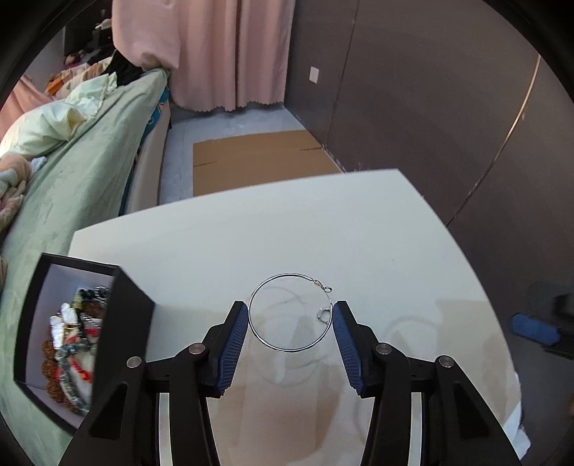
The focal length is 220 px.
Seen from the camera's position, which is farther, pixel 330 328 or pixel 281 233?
pixel 281 233

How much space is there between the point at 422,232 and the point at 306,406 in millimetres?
206

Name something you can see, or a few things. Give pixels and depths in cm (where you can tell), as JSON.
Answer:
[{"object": "dark wall", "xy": [430, 90], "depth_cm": 40.7}, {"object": "black jewelry box", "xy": [82, 333]}, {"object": "thin silver hoop", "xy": [290, 312]}, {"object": "white table", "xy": [287, 229], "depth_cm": 19.9}, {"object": "tiny ring charm", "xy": [323, 314]}]

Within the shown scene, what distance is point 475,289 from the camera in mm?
175

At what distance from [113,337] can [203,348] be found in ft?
0.216

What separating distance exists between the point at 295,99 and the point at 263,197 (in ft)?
4.502

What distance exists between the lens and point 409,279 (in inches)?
7.08

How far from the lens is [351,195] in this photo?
0.764 feet

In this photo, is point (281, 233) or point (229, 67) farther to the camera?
point (229, 67)

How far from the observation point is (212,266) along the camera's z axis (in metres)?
0.172

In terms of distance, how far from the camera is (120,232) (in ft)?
0.587

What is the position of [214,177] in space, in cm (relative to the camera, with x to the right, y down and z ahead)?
(-32.3, -31.1, 88.9)

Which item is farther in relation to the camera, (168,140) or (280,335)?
(168,140)

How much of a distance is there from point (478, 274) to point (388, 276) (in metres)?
0.504

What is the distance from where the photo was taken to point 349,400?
0.402ft

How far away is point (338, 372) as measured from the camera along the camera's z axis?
13.5 cm

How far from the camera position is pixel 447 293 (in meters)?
0.173

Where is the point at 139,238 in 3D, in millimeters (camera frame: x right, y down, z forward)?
(-144, -10, 178)
